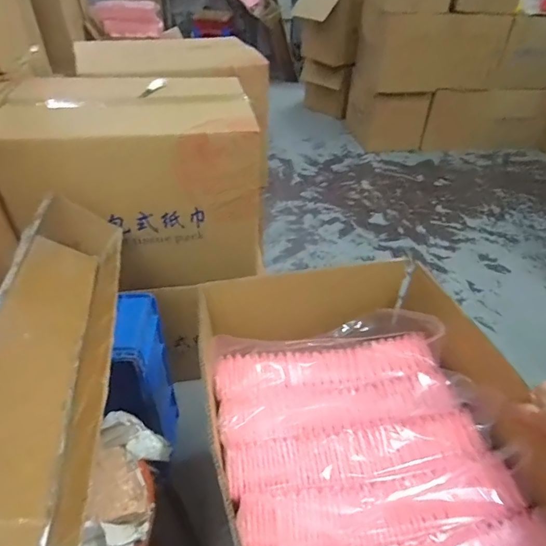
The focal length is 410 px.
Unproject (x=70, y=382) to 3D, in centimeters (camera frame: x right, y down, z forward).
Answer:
(-30.8, 16.7, 63.3)

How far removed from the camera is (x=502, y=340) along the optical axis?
4.577 feet

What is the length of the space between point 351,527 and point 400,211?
5.318ft

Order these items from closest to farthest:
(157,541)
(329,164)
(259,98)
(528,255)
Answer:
(157,541) → (259,98) → (528,255) → (329,164)

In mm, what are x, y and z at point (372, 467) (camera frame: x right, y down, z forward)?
(147, 286, 592)

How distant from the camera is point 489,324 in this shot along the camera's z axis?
142.9 centimetres

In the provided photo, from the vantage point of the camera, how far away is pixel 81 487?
1.504ft

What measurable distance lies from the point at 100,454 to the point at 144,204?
48.6 centimetres

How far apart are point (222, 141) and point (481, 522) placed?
0.732m

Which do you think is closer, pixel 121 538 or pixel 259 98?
pixel 121 538

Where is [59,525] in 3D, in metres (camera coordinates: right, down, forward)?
(-0.233, 0.277, 0.454)

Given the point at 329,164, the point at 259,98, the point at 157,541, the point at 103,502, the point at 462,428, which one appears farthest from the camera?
the point at 329,164

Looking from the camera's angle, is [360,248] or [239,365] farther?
[360,248]

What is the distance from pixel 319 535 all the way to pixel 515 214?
1839mm

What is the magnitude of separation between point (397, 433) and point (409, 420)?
0.097 feet

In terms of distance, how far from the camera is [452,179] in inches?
84.18

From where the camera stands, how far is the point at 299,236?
71.97 inches

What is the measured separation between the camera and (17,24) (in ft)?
3.634

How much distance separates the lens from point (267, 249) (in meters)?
1.726

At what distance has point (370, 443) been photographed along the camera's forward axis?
61.0 cm

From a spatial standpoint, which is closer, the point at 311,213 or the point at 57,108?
the point at 57,108

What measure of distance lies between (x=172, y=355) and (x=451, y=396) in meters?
0.709

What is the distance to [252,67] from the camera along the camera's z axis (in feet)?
3.652
